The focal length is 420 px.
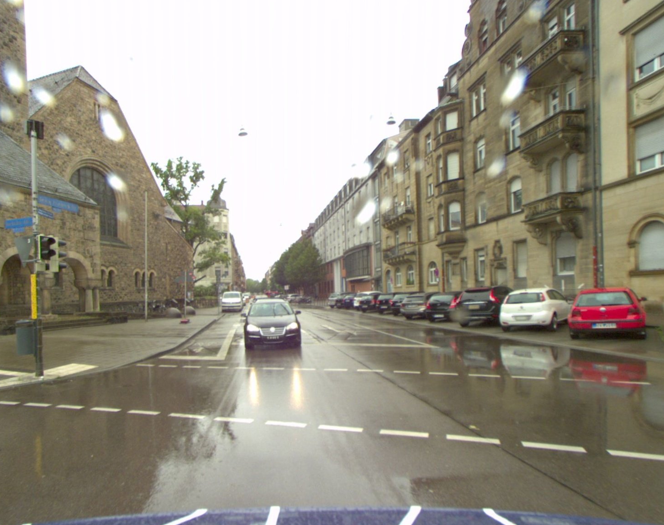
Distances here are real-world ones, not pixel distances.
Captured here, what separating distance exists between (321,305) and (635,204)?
35489 mm

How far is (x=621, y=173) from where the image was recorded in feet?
62.8

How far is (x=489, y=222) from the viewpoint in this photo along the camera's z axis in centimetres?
2816

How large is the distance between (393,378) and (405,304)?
16.1m

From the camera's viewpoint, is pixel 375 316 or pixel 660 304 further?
pixel 375 316

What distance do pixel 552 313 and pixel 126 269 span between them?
103 ft

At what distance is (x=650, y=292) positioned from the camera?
17.6 metres

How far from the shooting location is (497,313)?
17311mm

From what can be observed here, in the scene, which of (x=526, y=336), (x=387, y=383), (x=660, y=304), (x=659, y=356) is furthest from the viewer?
(x=660, y=304)

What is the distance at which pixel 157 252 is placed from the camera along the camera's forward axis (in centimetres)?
3834

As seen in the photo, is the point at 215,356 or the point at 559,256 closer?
the point at 215,356

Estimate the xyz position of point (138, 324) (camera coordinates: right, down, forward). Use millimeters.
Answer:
(-11040, 3465, 21947)

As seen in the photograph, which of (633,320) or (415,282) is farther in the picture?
(415,282)

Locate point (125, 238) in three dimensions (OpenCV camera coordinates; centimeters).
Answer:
(-1825, -209, 3450)

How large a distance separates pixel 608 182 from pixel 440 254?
51.8ft

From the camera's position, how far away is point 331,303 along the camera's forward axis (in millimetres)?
44216

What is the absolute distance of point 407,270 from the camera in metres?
41.3

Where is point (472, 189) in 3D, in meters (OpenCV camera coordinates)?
(9.16, -4.78, 30.41)

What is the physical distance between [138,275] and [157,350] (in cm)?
2651

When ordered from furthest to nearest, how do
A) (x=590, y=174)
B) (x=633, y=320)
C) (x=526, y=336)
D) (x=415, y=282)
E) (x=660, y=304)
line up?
(x=415, y=282) > (x=590, y=174) > (x=660, y=304) > (x=526, y=336) > (x=633, y=320)

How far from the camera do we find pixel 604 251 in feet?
64.9

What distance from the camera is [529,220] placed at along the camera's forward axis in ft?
74.7

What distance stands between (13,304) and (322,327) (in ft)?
60.4
